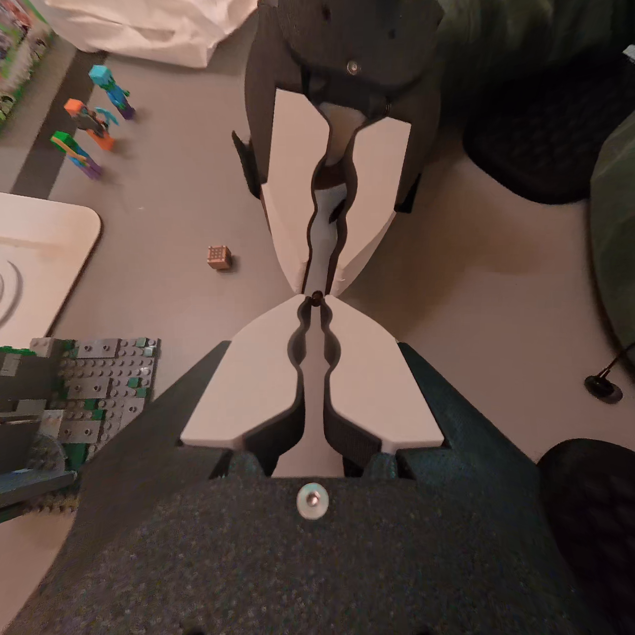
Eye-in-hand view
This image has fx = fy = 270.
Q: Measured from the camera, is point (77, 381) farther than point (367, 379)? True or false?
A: True.
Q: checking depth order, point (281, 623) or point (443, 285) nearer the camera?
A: Point (281, 623).
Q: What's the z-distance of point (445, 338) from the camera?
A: 8.3 inches.
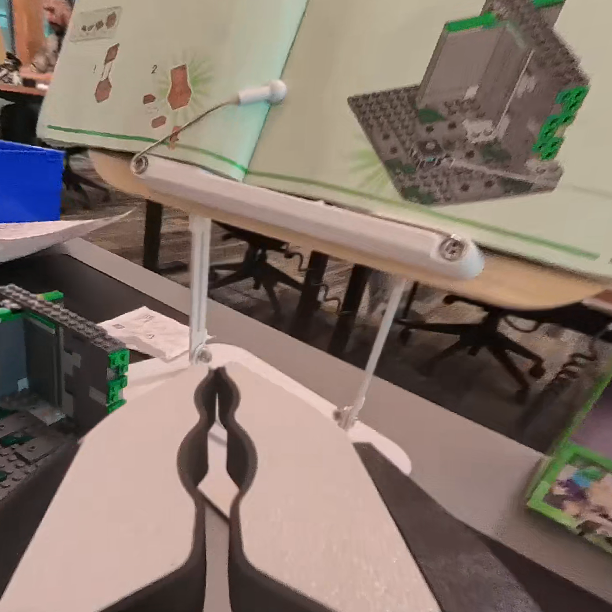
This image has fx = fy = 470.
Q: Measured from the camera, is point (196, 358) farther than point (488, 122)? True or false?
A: True.
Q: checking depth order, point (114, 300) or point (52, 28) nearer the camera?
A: Point (114, 300).
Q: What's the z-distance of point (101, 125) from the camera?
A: 12.7 inches.
